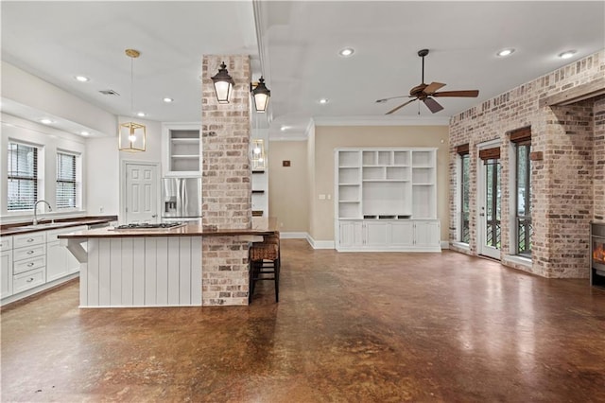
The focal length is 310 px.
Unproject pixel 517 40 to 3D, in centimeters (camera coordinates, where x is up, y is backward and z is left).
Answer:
(191, -366, -255)

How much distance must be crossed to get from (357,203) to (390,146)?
1.55m

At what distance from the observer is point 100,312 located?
11.1 feet

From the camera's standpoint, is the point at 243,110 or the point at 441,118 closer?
the point at 243,110

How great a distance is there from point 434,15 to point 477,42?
0.93 meters

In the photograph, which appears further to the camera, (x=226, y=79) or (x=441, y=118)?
(x=441, y=118)

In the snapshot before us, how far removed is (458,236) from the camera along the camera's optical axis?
708 cm

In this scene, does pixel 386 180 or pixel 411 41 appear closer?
pixel 411 41

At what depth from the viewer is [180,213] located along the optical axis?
22.8ft

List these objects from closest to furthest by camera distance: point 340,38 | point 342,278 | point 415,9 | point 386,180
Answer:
point 415,9 < point 340,38 < point 342,278 < point 386,180

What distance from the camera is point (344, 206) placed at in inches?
288

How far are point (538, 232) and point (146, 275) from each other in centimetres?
570

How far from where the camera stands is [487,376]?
7.06ft

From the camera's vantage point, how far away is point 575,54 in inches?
159

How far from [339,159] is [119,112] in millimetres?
4704

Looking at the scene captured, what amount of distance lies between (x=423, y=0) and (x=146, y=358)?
393 cm

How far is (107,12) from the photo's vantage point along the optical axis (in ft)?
9.36

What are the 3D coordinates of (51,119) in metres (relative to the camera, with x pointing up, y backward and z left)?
(1.29, -4.85, 3.94)

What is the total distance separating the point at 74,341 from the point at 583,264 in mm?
6633

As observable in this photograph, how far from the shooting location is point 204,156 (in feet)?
11.8

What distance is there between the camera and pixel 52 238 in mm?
4477

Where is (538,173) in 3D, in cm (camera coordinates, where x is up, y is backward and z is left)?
(44, -489, -374)

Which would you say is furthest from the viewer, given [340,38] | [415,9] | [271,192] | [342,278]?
[271,192]
